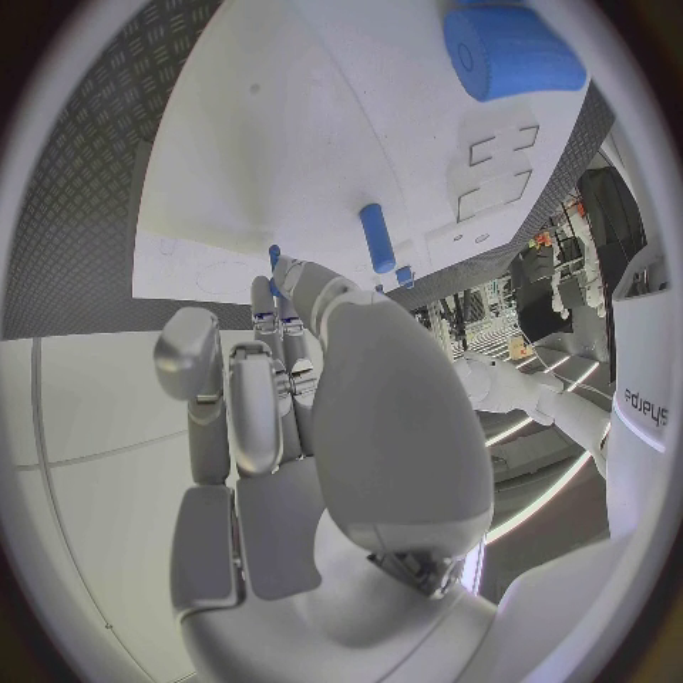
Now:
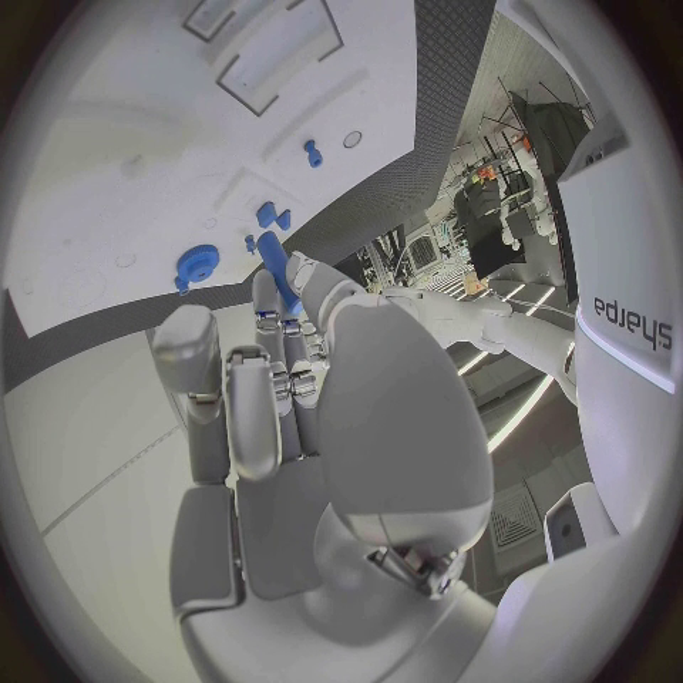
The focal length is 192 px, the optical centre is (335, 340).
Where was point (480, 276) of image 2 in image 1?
[526, 342]
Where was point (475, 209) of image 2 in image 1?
[530, 274]
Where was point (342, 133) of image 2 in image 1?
[479, 232]
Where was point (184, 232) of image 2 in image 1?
[341, 267]
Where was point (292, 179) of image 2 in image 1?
[432, 253]
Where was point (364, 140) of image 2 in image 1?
[487, 237]
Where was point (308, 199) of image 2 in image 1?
[429, 267]
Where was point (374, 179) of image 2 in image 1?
[474, 258]
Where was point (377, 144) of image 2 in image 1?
[492, 239]
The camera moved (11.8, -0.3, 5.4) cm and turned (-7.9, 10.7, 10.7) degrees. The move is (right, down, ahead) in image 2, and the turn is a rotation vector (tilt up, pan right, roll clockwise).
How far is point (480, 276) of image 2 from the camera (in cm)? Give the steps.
Same point in image 1: (526, 342)
Lens distortion: too large to triangulate
Estimated depth ~ 216.6 cm
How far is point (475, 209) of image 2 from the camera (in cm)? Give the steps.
Same point in image 1: (530, 274)
Lens distortion: too large to triangulate
Estimated depth ~ 123.9 cm
